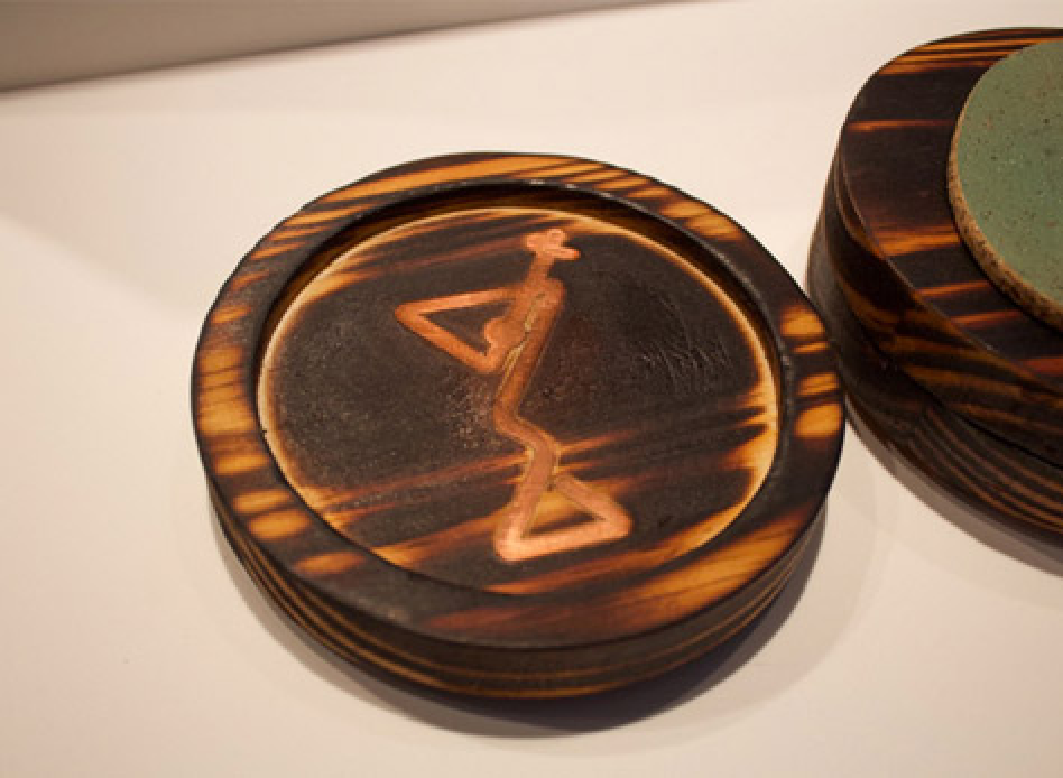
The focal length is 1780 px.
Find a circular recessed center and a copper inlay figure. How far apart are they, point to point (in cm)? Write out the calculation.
Circular recessed center: pixel (519, 400), depth ≈ 30.4 cm
Copper inlay figure: pixel (516, 373), depth ≈ 30.8 cm
Difference across the image ≈ 0.5 cm
Depth difference = 30.8 - 30.4 = 0.4 cm
Distance = √(difference across the image² + depth difference²) = √(0.5² + 0.4²) = 0.6 cm
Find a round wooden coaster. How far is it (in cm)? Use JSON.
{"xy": [516, 424], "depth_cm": 30.0}
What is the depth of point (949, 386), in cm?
30.2
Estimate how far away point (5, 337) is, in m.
0.336
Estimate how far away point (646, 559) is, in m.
0.281
